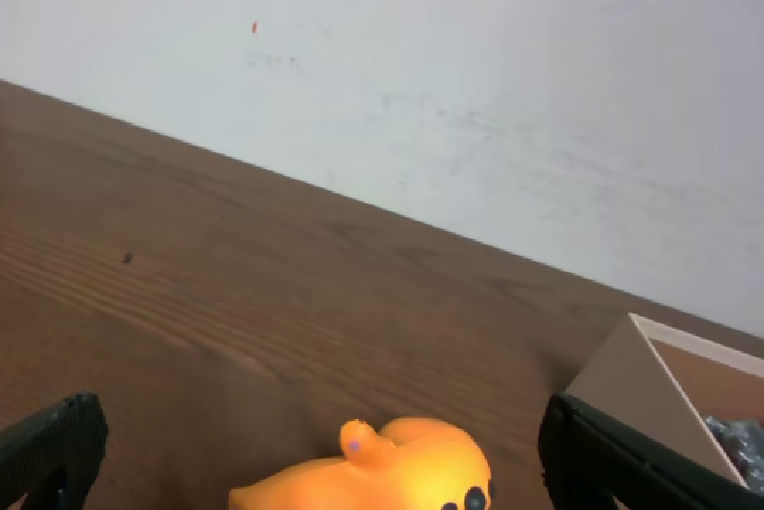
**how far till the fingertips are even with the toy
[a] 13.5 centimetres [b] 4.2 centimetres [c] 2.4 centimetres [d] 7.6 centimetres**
d

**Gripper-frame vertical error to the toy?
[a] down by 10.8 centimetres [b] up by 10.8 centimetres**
a

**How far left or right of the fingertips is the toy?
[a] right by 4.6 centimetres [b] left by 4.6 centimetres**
a

